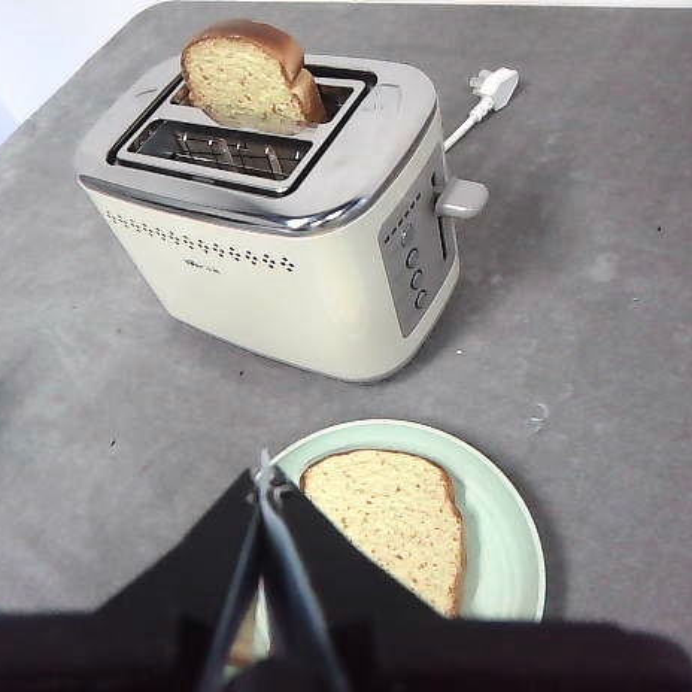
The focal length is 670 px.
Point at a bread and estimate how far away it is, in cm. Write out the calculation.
Position in the image: (387, 498)
Endpoints: (336, 453), (464, 562)
Span in pixels = sqrt((464 - 336)**2 + (562 - 453)**2) = 168 px
Real span ~ 10.8 cm
Depth = focal length * real span / span in pixels = 670 * 10.8 / 168 = 43.1 cm
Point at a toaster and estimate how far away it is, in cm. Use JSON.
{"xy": [303, 246], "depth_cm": 39.7}
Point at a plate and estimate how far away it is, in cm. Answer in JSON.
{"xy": [506, 582], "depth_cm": 40.2}
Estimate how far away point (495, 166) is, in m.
0.62
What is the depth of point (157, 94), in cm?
51.6
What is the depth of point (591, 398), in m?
0.46
